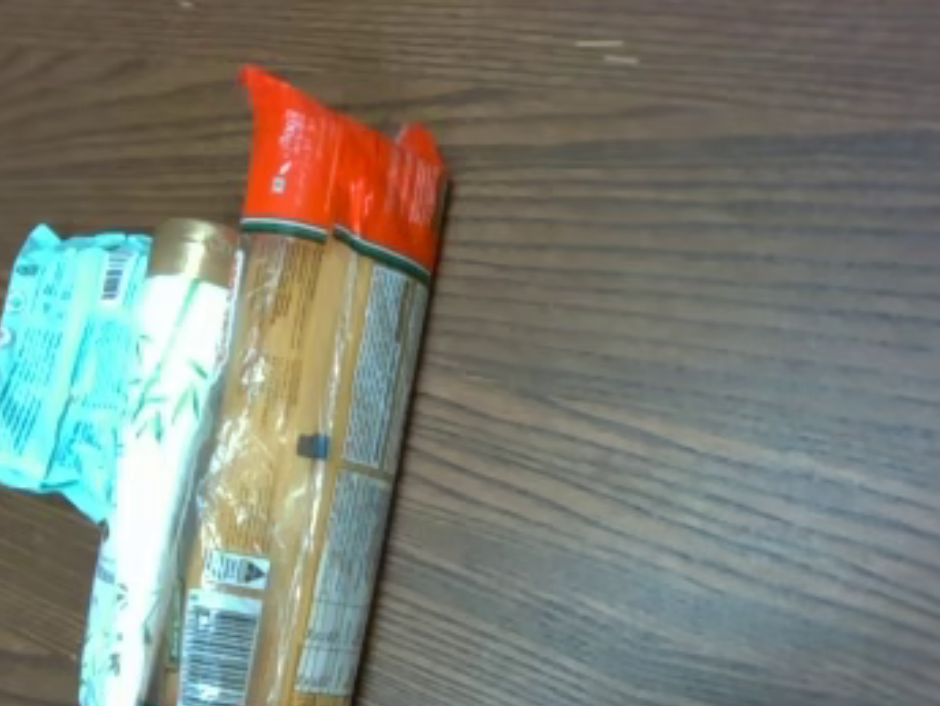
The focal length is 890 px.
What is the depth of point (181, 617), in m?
0.310
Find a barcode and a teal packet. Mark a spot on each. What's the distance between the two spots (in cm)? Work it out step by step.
Barcode: pixel (219, 641), depth ≈ 30.6 cm
Teal packet: pixel (36, 440), depth ≈ 38.1 cm
Difference in the image plane ≈ 11.8 cm
Depth difference = 38.1 − 30.6 = 7.5 cm
Total distance = √(difference in the image plane² + depth difference²) = √(11.8² + 7.5²) = 14.0 cm
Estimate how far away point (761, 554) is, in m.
0.299
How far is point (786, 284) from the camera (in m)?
0.310
